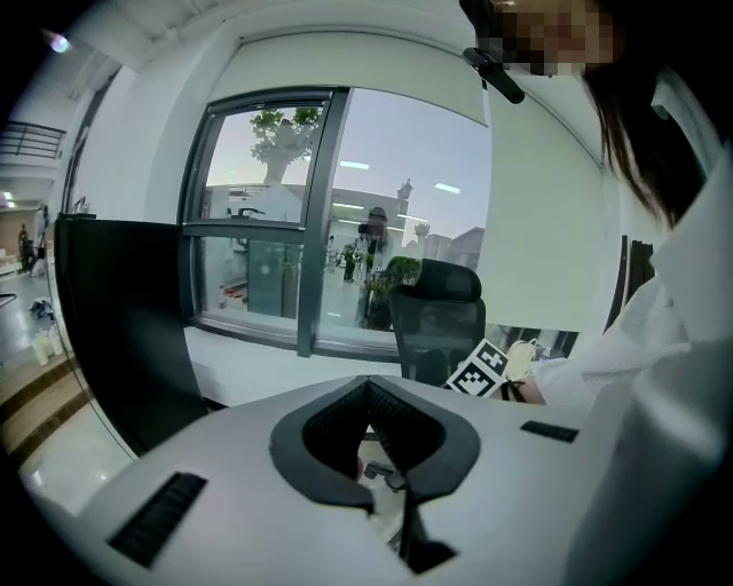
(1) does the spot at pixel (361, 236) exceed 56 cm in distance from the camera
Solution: Yes
